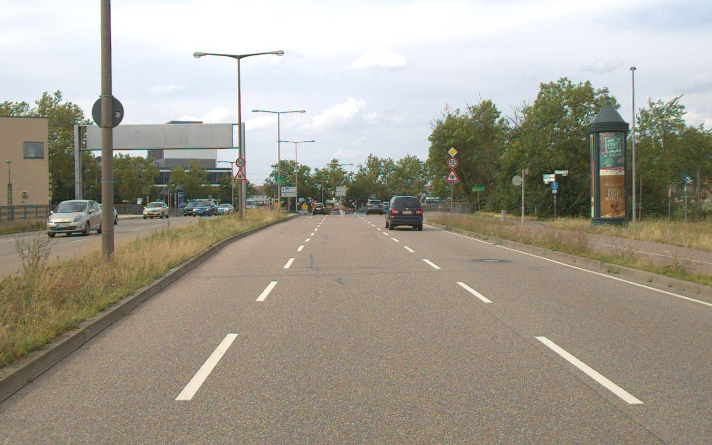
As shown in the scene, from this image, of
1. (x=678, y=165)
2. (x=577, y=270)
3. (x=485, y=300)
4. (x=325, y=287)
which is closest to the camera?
(x=485, y=300)

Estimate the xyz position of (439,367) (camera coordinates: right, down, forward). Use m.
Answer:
(0.77, 1.26, 7.43)

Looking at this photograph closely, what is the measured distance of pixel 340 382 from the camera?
6.87 m

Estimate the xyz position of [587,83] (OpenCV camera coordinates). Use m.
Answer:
(19.13, -10.92, 66.24)

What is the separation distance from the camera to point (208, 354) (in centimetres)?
799

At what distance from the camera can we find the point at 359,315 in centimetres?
1080

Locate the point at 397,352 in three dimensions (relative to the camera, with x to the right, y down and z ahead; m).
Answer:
(0.41, 1.25, 8.19)

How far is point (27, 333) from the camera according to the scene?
24.6ft

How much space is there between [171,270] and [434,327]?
23.9 feet

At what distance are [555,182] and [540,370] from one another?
190ft

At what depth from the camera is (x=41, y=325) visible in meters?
7.72

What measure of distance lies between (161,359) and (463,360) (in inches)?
113

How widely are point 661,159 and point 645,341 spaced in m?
56.0

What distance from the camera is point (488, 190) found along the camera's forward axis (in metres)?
79.0

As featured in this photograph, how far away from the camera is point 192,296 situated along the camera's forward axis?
41.1 feet

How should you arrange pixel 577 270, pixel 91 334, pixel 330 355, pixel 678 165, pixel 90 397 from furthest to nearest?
pixel 678 165, pixel 577 270, pixel 91 334, pixel 330 355, pixel 90 397

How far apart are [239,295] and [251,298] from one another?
483mm

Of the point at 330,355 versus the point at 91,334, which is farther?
the point at 91,334

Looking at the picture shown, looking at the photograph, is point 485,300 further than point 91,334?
Yes

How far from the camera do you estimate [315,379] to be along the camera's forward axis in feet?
22.9

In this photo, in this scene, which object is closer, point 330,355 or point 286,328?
point 330,355

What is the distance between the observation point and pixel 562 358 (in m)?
7.98

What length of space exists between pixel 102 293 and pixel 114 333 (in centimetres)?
171
